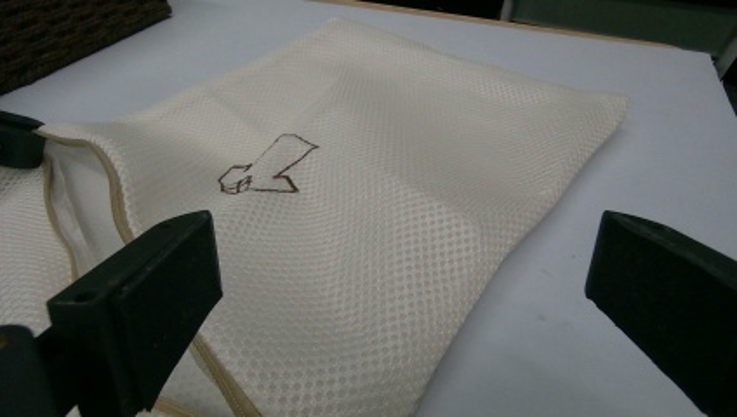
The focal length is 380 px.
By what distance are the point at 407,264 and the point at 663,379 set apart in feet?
0.38

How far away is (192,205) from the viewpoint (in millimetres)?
221

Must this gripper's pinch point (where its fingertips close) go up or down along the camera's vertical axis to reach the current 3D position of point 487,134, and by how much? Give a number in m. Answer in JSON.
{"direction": "up", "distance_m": 0.057}

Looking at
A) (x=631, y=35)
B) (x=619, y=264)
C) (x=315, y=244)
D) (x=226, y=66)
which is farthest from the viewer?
(x=631, y=35)

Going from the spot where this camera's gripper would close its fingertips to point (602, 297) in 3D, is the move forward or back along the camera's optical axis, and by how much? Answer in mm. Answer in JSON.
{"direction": "back", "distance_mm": 23}

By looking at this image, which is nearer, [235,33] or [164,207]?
[164,207]

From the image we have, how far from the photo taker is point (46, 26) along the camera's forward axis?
34.0 centimetres

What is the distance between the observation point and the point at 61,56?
355mm

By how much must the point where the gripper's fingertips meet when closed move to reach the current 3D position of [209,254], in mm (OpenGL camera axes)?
(-45, -4, 25)

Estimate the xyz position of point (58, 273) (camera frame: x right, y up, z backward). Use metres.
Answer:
(-0.157, -0.033, -0.190)

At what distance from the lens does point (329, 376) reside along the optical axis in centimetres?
14.8

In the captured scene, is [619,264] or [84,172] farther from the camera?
[84,172]

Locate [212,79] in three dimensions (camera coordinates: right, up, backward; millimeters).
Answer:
(-140, 117, -340)

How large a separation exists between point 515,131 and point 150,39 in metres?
0.39

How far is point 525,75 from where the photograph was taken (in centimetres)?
30.9

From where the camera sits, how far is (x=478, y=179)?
230 mm

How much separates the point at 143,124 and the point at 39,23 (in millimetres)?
167

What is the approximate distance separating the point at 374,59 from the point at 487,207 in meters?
0.19

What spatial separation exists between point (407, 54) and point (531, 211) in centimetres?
20.1

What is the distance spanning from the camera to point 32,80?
13.34 inches

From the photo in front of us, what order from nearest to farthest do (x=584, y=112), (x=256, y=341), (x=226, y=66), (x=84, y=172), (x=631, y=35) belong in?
(x=256, y=341), (x=84, y=172), (x=584, y=112), (x=226, y=66), (x=631, y=35)

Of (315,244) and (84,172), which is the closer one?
(315,244)

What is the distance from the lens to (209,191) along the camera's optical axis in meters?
0.23

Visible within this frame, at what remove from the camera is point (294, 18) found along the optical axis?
44.0 centimetres

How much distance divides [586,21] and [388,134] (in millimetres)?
1492

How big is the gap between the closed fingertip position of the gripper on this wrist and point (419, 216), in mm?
98

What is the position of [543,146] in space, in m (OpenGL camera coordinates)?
(0.117, 0.041, -0.250)
